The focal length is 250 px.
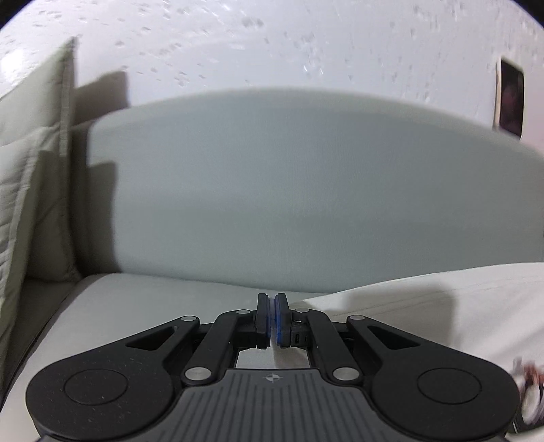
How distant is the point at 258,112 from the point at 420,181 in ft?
0.828

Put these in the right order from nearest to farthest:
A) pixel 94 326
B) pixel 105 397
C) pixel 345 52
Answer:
pixel 105 397 → pixel 94 326 → pixel 345 52

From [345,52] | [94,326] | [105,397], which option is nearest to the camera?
[105,397]

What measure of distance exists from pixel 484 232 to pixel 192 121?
0.502 m

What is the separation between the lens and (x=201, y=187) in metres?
0.365

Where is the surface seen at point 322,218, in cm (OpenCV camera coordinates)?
(6.5, -3.2, 34.7)

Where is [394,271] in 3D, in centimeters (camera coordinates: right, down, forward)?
(17.9, 4.6, 35.0)

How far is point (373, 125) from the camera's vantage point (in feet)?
1.001

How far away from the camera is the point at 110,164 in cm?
38.2

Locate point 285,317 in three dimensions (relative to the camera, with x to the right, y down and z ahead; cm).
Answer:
(0.4, 3.5, 11.0)

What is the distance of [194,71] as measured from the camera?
0.392 meters

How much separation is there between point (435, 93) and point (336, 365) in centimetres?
49.4

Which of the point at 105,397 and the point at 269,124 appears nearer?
the point at 105,397

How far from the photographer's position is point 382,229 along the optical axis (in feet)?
1.107

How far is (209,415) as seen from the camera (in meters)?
0.047

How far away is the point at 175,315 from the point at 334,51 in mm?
484

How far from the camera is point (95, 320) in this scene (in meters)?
0.286

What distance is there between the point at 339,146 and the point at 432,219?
17.6 centimetres

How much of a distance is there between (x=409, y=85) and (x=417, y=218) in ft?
0.814

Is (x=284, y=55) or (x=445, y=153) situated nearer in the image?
(x=445, y=153)

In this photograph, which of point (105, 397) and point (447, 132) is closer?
point (105, 397)

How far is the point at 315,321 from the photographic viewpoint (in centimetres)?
10.1

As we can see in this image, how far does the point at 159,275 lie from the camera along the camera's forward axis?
38.6cm
